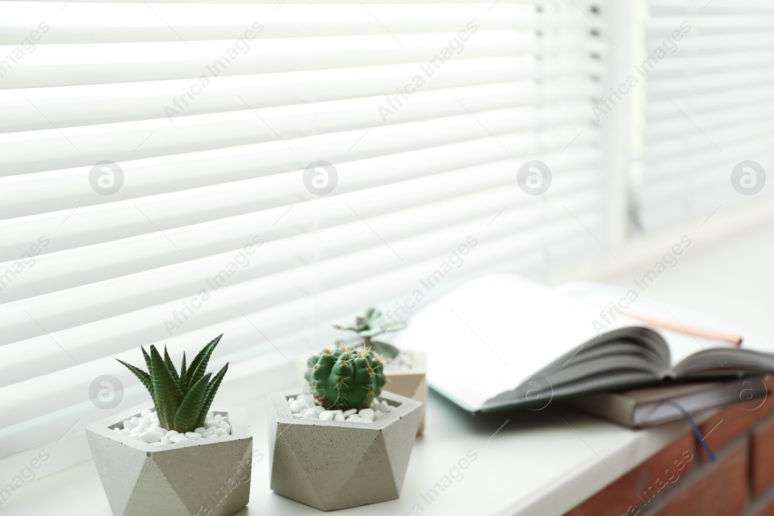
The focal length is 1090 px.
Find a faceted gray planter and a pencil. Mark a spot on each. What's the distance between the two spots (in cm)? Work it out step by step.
Faceted gray planter: pixel (174, 475), depth ≈ 53.1 cm
Pencil: pixel (688, 329), depth ≈ 71.4 cm
Offset in the image plane ≈ 30.1 cm
Depth offset = 71.4 - 53.1 = 18.3 cm
Straight-line distance = √(offset in the image plane² + depth offset²) = √(30.1² + 18.3²) = 35.2 cm
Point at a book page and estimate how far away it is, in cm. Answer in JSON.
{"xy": [680, 320], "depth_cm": 73.9}
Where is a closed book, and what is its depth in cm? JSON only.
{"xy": [667, 401], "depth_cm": 67.0}
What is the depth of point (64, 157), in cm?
58.7
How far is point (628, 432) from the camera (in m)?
0.652
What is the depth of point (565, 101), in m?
0.885
